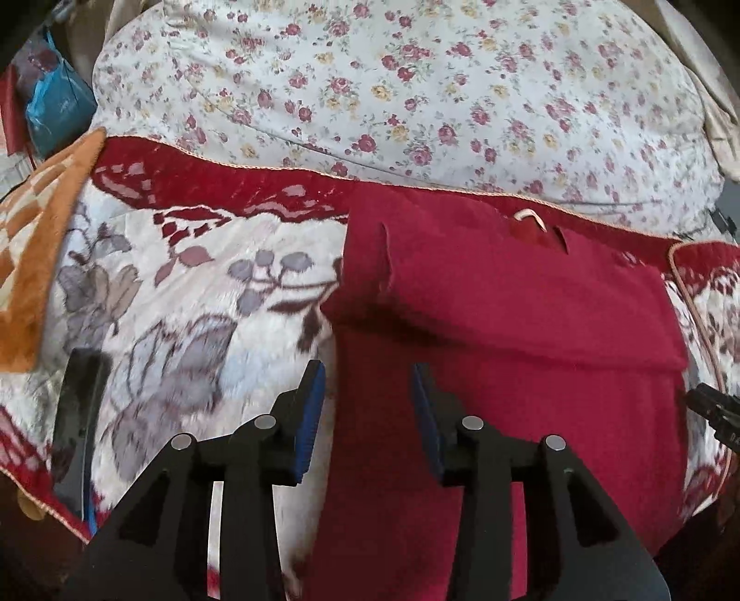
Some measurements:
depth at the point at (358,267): 200mm
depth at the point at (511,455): 67mm
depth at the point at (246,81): 293mm
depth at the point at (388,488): 128mm
